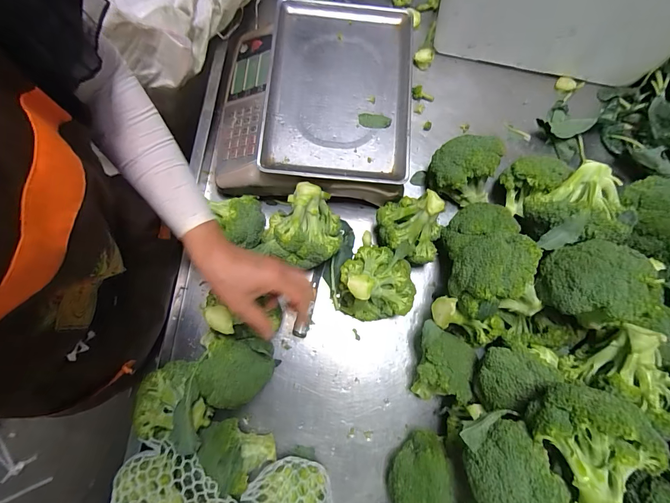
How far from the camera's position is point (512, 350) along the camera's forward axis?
18.25 inches

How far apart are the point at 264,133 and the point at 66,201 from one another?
0.363m

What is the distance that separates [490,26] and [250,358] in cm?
73.8

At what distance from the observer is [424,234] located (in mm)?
572

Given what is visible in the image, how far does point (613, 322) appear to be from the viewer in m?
0.472

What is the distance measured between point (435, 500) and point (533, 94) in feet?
2.525

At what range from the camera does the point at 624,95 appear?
71.4cm

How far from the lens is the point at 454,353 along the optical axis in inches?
20.36

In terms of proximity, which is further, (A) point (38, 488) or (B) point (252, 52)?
(A) point (38, 488)

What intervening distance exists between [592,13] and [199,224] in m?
0.721

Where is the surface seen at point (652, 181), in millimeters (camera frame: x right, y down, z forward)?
(532, -117, 573)

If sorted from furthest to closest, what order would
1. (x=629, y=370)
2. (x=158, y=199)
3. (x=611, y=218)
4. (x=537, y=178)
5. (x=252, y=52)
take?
(x=252, y=52), (x=537, y=178), (x=611, y=218), (x=629, y=370), (x=158, y=199)

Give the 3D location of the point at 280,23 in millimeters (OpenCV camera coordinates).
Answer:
(-98, -408, 611)

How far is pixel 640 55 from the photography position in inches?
24.54

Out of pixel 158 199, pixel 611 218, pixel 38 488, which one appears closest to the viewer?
pixel 158 199

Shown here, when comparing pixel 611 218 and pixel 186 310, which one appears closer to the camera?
pixel 611 218

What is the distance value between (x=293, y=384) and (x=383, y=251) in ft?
0.888

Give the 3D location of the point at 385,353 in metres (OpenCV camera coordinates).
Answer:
(0.088, 0.178, 0.597)

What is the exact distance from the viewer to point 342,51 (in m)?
0.609

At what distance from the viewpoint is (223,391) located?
478 millimetres

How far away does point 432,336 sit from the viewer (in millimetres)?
530

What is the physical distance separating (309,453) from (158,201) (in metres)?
0.449

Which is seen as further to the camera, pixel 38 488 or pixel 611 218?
pixel 38 488
